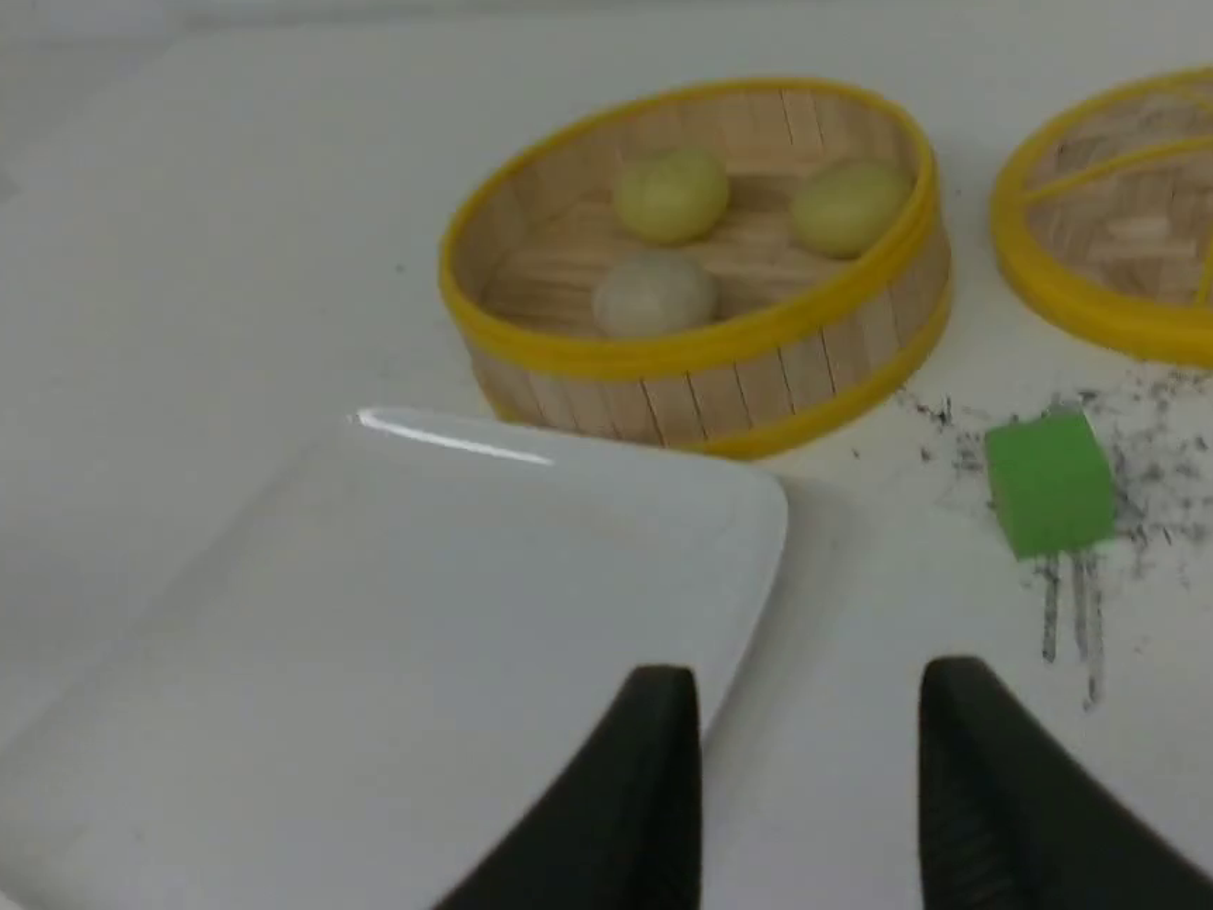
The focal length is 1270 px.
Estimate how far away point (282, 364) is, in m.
0.640
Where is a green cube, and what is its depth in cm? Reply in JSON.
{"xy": [1047, 462], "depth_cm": 42.9}
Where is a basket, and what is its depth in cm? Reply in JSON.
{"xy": [735, 387], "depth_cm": 48.6}
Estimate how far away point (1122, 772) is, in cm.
37.3
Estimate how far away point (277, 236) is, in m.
0.750
